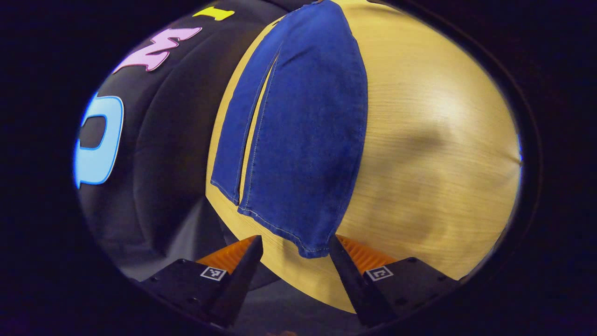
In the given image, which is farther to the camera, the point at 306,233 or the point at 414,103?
the point at 306,233

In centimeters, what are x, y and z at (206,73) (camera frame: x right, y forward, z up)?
(-35.9, 37.8, 43.6)

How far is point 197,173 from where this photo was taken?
1.596 feet

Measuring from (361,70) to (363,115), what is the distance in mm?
65

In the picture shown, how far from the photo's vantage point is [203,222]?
47.5cm

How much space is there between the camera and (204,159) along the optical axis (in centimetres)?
50.5

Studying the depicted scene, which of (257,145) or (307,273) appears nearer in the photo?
(307,273)

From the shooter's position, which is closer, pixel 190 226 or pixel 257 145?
pixel 257 145

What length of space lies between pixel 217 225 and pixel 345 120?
0.623 m

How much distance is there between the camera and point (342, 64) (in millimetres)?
131

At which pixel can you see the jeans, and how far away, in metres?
(303, 122), 0.169 metres

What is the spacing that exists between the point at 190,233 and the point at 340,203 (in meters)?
0.574

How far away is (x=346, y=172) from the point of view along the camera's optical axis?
13.3 centimetres

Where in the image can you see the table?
(433, 154)

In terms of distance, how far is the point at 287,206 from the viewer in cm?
18.2

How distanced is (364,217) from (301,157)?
0.099 metres

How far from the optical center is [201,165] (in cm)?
49.5

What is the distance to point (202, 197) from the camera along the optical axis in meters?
0.514

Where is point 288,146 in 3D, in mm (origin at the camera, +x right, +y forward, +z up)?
(-11, 185, 35)
